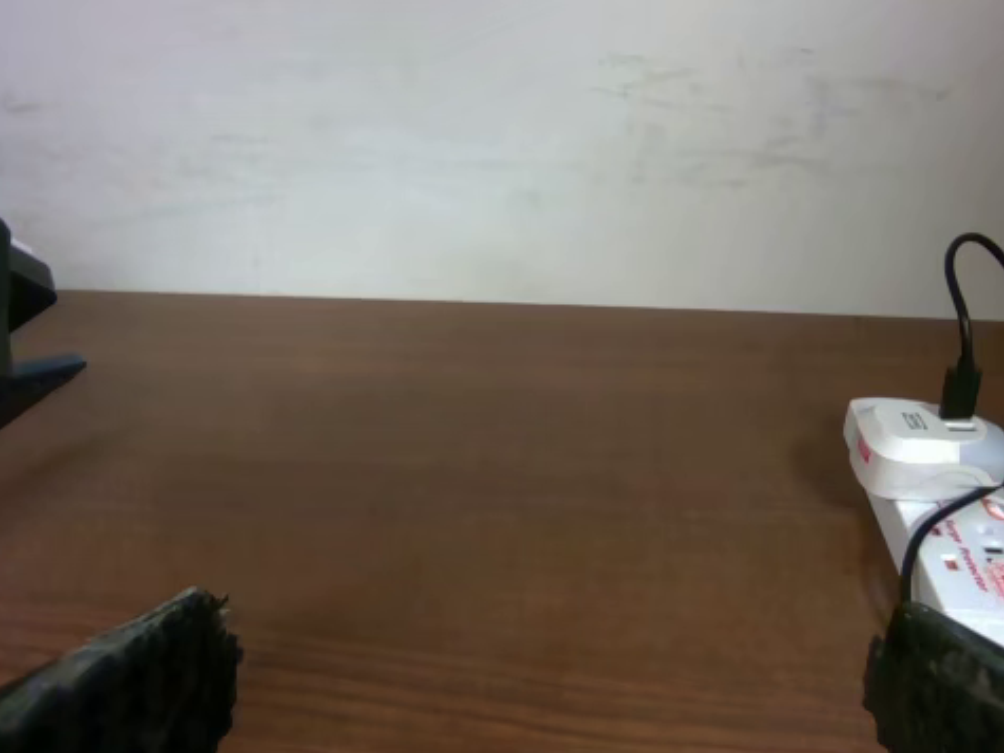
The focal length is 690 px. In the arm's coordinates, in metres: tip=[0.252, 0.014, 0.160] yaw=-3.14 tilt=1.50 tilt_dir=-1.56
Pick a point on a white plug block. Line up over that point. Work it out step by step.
White plug block: pixel (914, 436)
Going straight down, the gripper lands: below the image
Error right in the image ≈ 0.171 m
Error up in the image ≈ 0.218 m
Image right, in the arm's axes = (cos(yaw), sin(yaw)) = (cos(-3.14), sin(-3.14)) = (-1.000, -0.002)
Image up, in the arm's axes = (-sin(yaw), cos(yaw)) = (0.002, -1.000)
Move = error right * image right + error up * image up = 0.171 * (-1.000, -0.002) + 0.218 * (0.002, -1.000) = (-0.171, -0.218) m
Target = tip + move = (0.252, 0.014) + (-0.171, -0.218) = (0.081, -0.204) m
Length of the move = sqrt((-0.171)^2 + (-0.218)^2) = 0.277 m
Lined up before moving (within 0.02 m)? 0.277 >= 0.02, so no
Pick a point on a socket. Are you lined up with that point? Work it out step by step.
Socket: pixel (988, 572)
Going straight down, the gripper lands: below the image
Error right in the image ≈ 0.184 m
Error up in the image ≈ 0.158 m
Image right, in the arm's axes = (cos(yaw), sin(yaw)) = (cos(-3.14), sin(-3.14)) = (-1.000, -0.002)
Image up, in the arm's axes = (-sin(yaw), cos(yaw)) = (0.002, -1.000)
Move = error right * image right + error up * image up = 0.184 * (-1.000, -0.002) + 0.158 * (0.002, -1.000) = (-0.184, -0.158) m
Target = tip + move = (0.252, 0.014) + (-0.184, -0.158) = (0.068, -0.144) m
Length of the move = sqrt((-0.184)^2 + (-0.158)^2) = 0.243 m
Lined up (within 0.02 m)? 0.243 >= 0.02, so no
